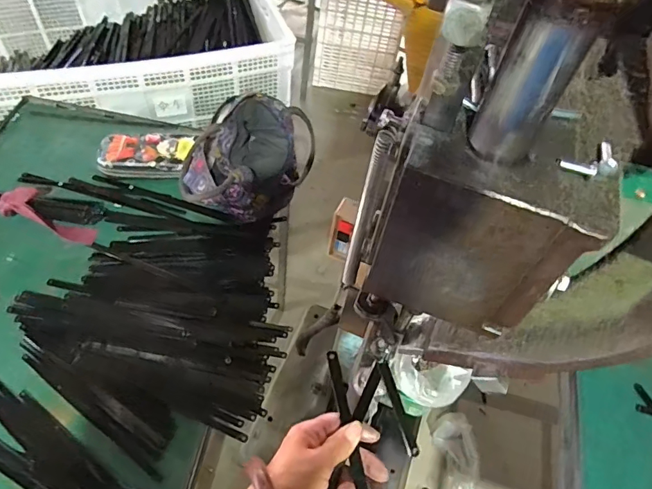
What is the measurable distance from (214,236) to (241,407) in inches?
13.78

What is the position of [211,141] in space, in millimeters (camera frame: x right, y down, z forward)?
(-221, -198, 898)

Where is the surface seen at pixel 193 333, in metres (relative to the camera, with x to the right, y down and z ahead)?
(-0.220, 0.148, 0.767)

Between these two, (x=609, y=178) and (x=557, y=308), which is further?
(x=557, y=308)

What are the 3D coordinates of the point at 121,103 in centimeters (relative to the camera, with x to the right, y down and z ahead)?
(-68.3, -46.9, 156.2)

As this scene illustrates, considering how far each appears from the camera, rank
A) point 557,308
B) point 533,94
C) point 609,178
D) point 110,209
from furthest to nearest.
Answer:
point 110,209 → point 557,308 → point 609,178 → point 533,94

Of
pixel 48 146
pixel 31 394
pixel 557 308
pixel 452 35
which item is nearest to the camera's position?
pixel 452 35

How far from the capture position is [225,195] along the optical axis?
0.84m

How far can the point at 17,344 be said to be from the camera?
2.443 ft

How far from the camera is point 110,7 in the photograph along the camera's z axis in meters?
1.95

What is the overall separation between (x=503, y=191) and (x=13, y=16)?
7.367 feet

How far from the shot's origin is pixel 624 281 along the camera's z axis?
0.845ft

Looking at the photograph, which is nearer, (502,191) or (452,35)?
(452,35)

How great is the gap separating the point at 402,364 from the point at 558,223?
407 millimetres

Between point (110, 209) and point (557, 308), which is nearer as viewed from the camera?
point (557, 308)

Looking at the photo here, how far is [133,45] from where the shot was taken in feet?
5.96

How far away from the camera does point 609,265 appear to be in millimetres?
255

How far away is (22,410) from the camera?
690 mm

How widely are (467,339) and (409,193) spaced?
164mm

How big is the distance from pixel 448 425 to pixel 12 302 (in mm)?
1176

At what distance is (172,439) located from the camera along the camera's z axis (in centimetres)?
68.3

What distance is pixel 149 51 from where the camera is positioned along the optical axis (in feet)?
5.82

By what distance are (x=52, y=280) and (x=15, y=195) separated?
0.18 meters
